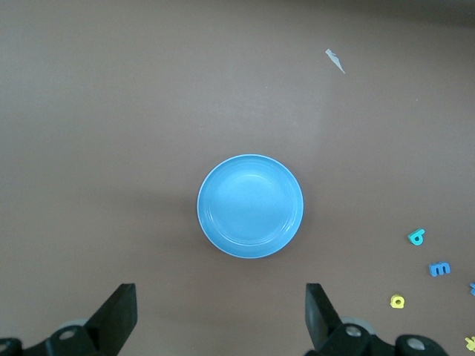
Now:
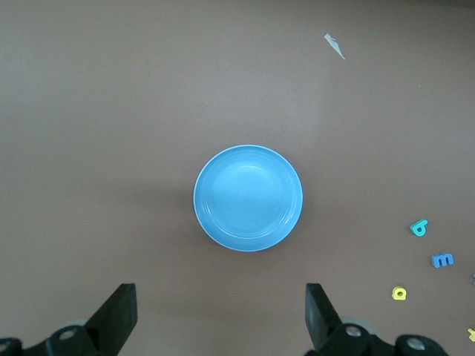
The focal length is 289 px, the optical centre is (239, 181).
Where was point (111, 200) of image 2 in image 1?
[116, 206]
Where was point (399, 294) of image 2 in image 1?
[397, 302]
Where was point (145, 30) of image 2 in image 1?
[153, 42]
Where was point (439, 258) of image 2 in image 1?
[436, 267]
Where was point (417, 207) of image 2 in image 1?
[415, 216]
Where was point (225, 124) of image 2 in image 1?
[229, 133]
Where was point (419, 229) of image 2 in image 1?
[417, 238]
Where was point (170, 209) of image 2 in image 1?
[174, 216]
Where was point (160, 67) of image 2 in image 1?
[167, 78]
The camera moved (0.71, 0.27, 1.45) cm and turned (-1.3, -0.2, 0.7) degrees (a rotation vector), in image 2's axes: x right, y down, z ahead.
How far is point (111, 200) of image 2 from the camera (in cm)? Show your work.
In image 1: (116, 206)
Lens distortion: small
Corrected for the turn = (116, 206) rotated by (1.3, 0.2, -0.7) degrees = (118, 201)
Shift in x = 118 - 111 = 7 px, too small to triangulate
Depth by eye ~ 54.6 cm
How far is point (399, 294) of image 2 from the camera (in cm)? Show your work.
In image 1: (397, 302)
Lens distortion: small
Corrected for the turn = (397, 302) rotated by (1.3, 0.2, -0.7) degrees = (398, 293)
Shift in x = 398 - 399 = -1 px, too small to triangulate
Depth by eye ~ 57.5 cm
